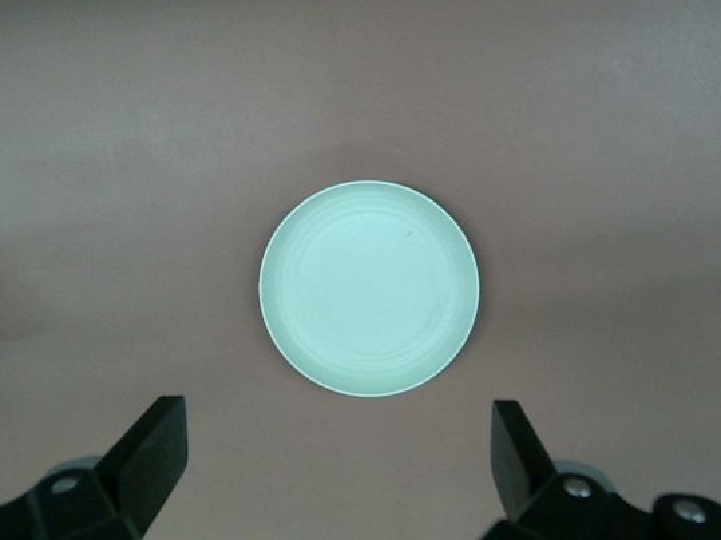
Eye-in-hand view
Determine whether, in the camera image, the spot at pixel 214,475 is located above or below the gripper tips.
Below.
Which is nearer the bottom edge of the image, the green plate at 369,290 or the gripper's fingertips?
The gripper's fingertips.
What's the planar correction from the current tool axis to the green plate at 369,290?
0.6 centimetres right and 6.0 centimetres down.
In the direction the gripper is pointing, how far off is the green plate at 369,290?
38.8 centimetres.
